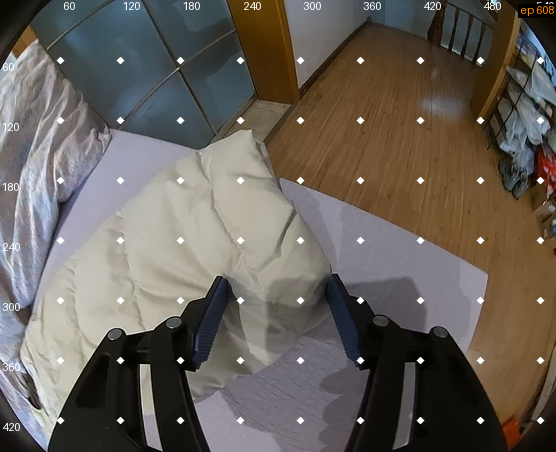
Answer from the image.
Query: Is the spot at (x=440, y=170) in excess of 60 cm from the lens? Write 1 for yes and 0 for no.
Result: 1
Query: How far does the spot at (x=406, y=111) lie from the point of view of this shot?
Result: About 102.2 cm.
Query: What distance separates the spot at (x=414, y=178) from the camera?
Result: About 85.2 cm.
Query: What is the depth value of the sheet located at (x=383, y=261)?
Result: About 11.9 cm.
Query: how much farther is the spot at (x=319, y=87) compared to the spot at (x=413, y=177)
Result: About 32.7 cm.
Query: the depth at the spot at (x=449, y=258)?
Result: About 11.1 cm.
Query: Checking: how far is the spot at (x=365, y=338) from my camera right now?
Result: About 6.4 cm.
